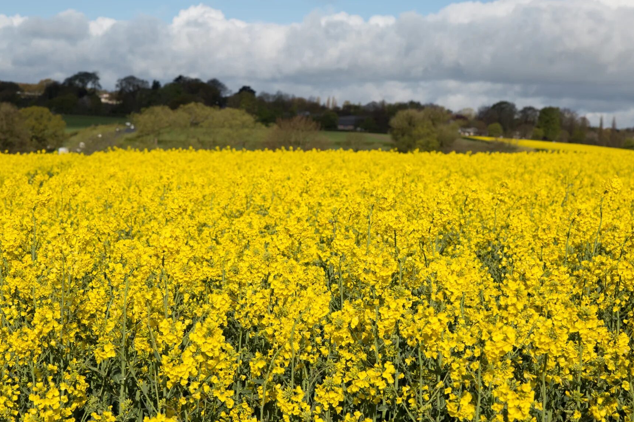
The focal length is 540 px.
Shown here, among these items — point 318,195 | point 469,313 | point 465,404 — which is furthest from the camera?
point 318,195

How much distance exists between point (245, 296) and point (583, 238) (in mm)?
5079

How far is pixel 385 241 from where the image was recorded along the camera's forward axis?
703 cm

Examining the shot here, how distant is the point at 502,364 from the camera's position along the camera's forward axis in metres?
4.06

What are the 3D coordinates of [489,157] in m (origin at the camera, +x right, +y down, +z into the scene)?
(7.72, -2.41, 24.31)

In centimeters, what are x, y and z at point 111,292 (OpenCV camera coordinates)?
(-222, 89, 583)

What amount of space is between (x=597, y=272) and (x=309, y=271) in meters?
3.28

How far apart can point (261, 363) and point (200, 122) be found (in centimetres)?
4349

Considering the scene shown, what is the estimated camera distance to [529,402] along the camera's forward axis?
3.53 metres

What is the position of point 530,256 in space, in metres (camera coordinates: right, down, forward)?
(2.63, 0.56, 6.69)

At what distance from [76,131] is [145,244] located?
213 ft

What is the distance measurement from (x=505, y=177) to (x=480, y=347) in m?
10.3

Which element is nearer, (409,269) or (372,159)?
(409,269)

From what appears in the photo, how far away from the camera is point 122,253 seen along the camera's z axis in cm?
601

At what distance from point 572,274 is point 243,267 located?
4.28 metres

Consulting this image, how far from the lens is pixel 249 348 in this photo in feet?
17.6

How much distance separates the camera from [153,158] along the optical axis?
21.7 meters

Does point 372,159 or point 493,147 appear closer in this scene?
point 372,159

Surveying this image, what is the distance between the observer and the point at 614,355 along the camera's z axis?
4269 millimetres

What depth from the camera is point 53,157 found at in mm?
22626

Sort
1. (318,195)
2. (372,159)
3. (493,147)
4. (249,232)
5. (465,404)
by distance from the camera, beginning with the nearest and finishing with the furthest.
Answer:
(465,404) → (249,232) → (318,195) → (372,159) → (493,147)

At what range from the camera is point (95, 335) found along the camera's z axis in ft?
17.4

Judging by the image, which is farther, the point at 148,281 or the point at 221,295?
the point at 148,281
